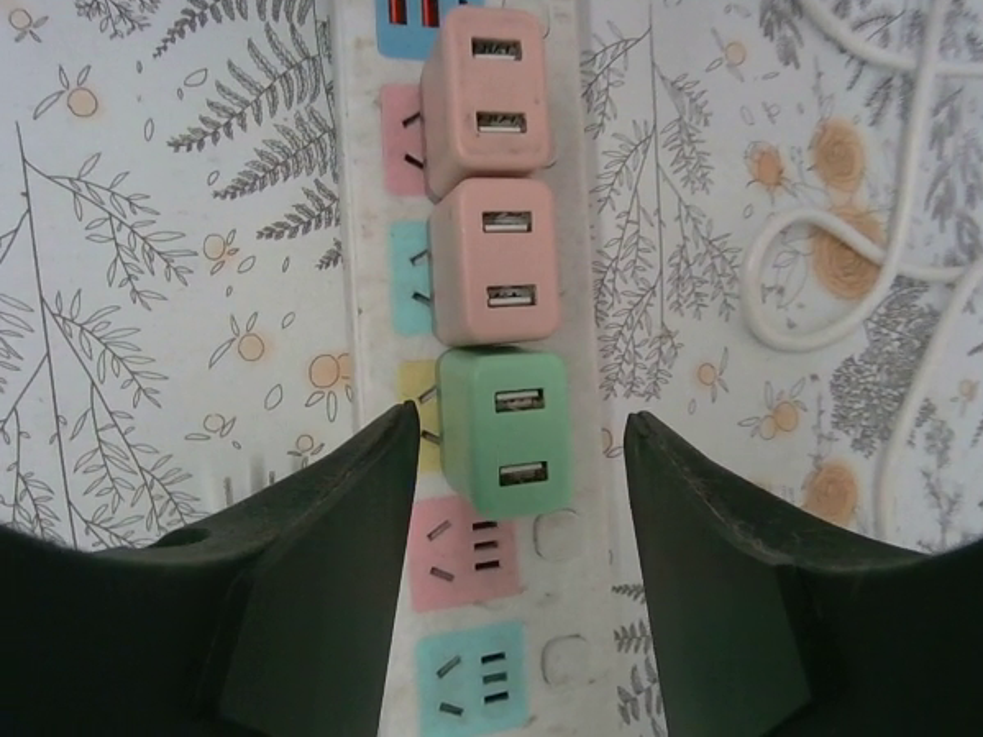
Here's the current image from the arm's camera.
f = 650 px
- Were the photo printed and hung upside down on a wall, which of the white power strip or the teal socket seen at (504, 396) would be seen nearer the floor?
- the teal socket
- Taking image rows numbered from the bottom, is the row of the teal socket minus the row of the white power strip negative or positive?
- positive
